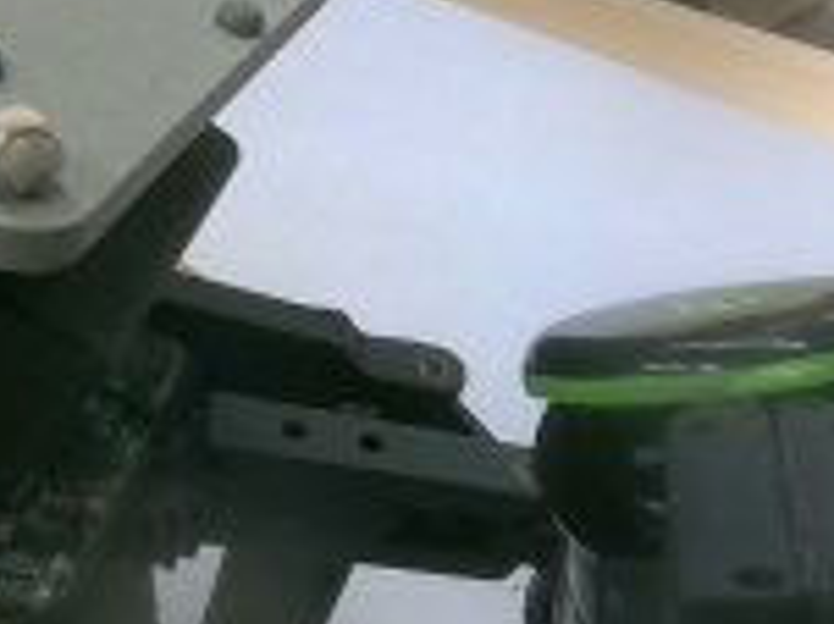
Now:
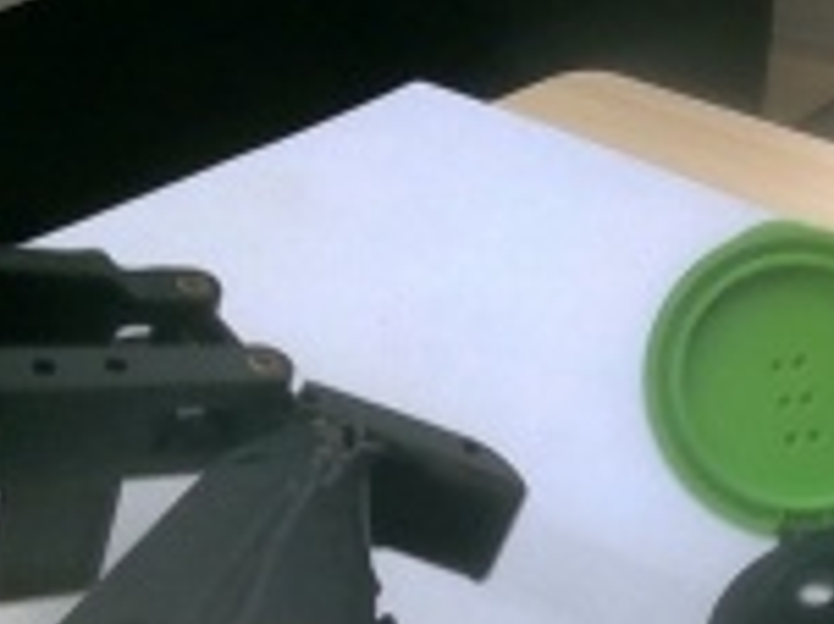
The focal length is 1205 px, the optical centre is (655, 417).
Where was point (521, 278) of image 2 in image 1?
[430, 156]
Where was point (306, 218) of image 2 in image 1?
hidden
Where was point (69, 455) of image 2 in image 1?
moved
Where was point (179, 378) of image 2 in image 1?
moved
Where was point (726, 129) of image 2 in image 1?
[652, 16]
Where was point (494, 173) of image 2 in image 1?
[405, 53]
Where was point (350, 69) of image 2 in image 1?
out of view
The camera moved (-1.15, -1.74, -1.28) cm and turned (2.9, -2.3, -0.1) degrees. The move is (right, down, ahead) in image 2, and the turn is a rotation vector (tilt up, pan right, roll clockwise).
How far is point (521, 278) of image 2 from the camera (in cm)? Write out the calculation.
Match in image 1: (430, 156)
Lens distortion: small
Without the rotation = (430, 156) rotated by (-2.9, 2.3, 0.1) degrees = (482, 220)
Parallax in y = 220 − 278 = -58 px
Pixels from centre = 220 − 417 = -197 px
Depth = (focal length × move down − pixels from centre × move ahead) ÷ parallax = (1205 × (-1.74) − (-197) × (-1.28)) ÷ (-58) = (-2096.7 − 252.16) ÷ (-58) = -2348.86 ÷ (-58) = 40.5 cm
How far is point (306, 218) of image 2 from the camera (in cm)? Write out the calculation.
Match in image 1: hidden, so can't triangulate
Depth by eye ≈ 44.7 cm
